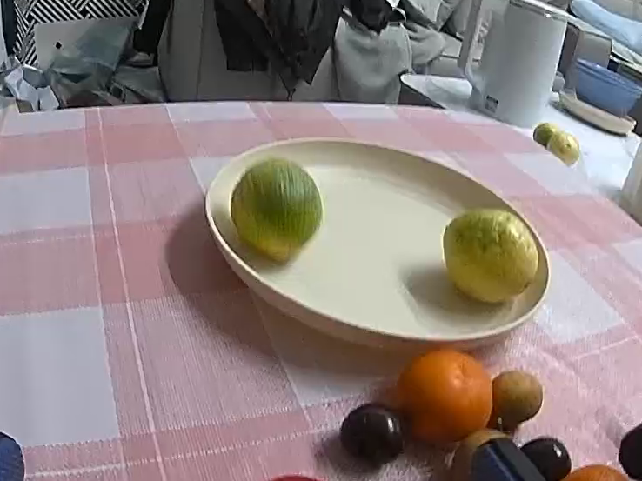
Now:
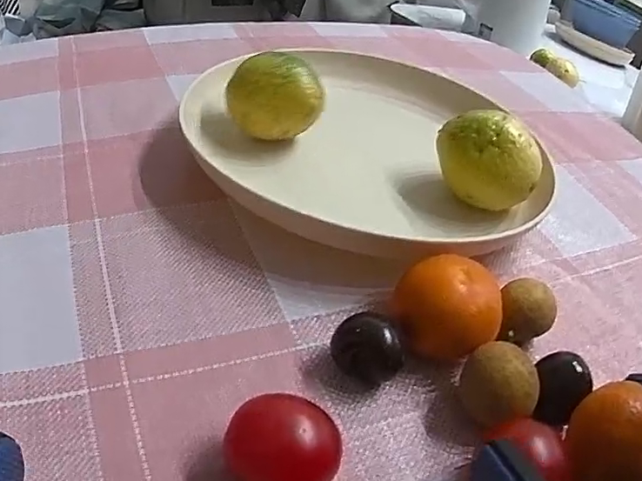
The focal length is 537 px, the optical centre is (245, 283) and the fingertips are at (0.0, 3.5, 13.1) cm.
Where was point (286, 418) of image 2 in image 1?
out of view
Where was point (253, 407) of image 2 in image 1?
out of view
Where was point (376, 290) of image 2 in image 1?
[381, 380]
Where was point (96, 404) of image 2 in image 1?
[133, 478]
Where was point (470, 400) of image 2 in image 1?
out of view
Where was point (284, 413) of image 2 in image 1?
out of view
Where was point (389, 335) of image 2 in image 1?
[391, 424]
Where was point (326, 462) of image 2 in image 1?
out of view
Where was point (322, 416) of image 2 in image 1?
out of view
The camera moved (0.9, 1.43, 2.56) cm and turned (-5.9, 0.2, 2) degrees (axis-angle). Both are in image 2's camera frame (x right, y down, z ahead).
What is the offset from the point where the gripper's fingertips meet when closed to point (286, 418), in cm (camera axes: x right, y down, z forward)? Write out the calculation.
Match in image 1: out of view, so can't triangulate
Depth ≈ 14.5 cm
Right of the camera ≈ 1.1 cm
Down from the camera ≈ 3.8 cm
From the fingertips = (right, down, depth) - fingertips = (1.1, 3.8, 14.5) - (0.0, 3.5, 13.1) = (1.1, 0.3, 1.4) cm
Between the fingers? maybe
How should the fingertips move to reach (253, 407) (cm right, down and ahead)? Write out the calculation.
Match in image 1: out of view, so can't triangulate
Depth ≈ 14.9 cm
Right of the camera = (x - centre x) * depth / focal length = (253 - 245) * 14.9 / 537 = 0.2 cm
Down from the camera = (y - centre y) * depth / focal length = (407 - 283) * 14.9 / 537 = 3.4 cm
From the fingertips = (right, down, depth) - fingertips = (0.2, 3.4, 14.9) - (0.0, 3.5, 13.1) = (0.2, -0.1, 1.8) cm
Between the fingers? no
